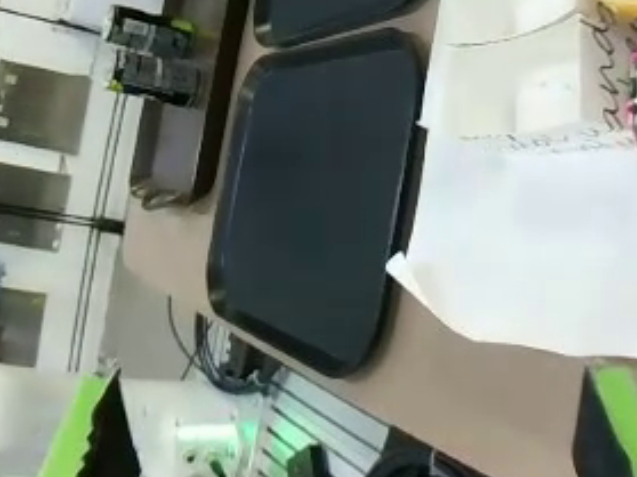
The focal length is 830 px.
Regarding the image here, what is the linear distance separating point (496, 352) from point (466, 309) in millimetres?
30

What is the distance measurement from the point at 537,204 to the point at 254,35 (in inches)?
17.09

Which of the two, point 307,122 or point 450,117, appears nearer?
point 450,117

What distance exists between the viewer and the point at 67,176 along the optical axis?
426.2cm

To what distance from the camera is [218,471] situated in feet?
3.21

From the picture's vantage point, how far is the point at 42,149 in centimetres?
418.8

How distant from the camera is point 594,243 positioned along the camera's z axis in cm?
38.1

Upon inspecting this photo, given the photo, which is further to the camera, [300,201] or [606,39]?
[300,201]

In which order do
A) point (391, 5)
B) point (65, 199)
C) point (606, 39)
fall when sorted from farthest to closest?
point (65, 199) → point (391, 5) → point (606, 39)

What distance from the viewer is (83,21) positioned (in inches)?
158.99

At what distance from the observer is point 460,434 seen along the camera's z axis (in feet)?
1.55

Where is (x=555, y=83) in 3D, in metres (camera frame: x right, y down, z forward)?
(0.105, -0.067, 0.352)

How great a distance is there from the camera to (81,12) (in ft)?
13.11

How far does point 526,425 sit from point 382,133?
0.23 m

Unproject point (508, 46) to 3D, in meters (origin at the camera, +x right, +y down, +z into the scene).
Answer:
(0.093, -0.093, 0.394)

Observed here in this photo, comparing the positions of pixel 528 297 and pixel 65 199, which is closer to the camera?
pixel 528 297

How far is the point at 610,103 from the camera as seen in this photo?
330 mm

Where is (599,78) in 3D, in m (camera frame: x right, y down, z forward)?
(0.117, -0.065, 0.329)

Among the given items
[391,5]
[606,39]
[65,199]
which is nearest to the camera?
[606,39]

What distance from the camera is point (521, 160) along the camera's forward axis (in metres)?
0.43

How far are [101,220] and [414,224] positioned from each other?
159.46 inches

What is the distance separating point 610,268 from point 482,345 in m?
0.11

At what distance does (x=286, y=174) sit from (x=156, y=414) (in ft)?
1.38
